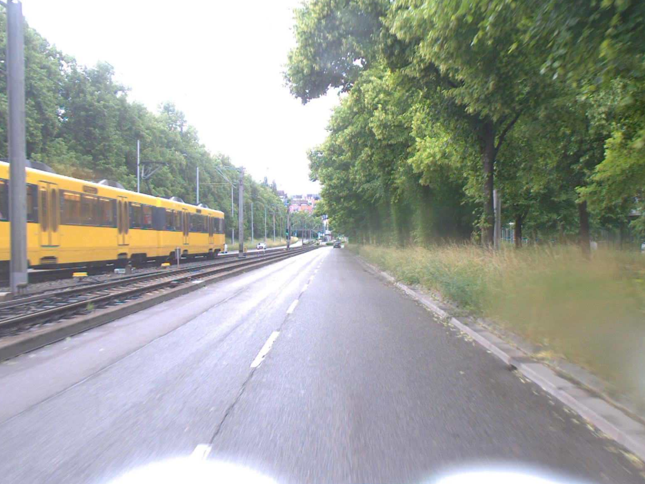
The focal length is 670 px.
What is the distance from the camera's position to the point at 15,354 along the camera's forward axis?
8612 mm

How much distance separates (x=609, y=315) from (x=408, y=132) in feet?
62.2

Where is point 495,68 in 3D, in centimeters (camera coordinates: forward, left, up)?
(1131, -295, 282)

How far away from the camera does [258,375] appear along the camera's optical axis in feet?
24.7

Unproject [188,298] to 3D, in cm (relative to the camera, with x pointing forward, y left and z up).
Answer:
(1701, 333, -134)

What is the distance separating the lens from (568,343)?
7792mm

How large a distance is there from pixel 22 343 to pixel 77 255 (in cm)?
1721

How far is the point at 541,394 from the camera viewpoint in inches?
267

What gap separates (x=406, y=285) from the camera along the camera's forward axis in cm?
2115

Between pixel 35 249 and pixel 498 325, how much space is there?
16515mm

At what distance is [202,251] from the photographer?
45.7m

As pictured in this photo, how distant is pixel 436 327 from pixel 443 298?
3804mm

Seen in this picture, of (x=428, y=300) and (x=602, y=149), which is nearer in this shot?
(x=428, y=300)

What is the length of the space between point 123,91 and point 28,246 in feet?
181

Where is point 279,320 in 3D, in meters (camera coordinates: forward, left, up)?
(12.72, 0.80, -1.40)

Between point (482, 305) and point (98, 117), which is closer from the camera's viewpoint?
point (482, 305)

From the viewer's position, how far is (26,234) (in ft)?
58.8

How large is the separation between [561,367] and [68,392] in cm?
522

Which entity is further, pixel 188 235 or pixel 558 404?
pixel 188 235

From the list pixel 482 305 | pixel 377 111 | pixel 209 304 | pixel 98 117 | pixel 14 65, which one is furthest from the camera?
pixel 98 117

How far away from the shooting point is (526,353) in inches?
338

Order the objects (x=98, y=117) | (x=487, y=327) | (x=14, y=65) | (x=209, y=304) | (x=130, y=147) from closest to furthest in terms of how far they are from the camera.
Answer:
(x=487, y=327), (x=209, y=304), (x=14, y=65), (x=98, y=117), (x=130, y=147)

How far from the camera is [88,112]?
60.4 meters
